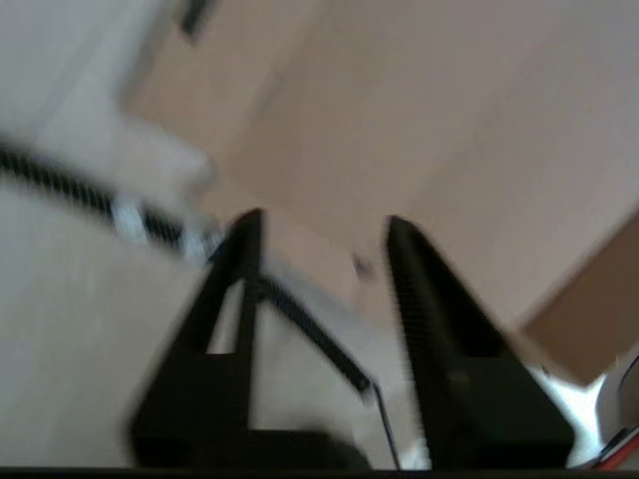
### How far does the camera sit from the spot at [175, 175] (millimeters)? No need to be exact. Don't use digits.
three hundred forty-one millimetres

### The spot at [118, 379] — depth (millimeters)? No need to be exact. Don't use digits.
four hundred thirty millimetres

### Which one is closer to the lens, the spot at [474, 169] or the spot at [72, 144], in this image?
the spot at [72, 144]

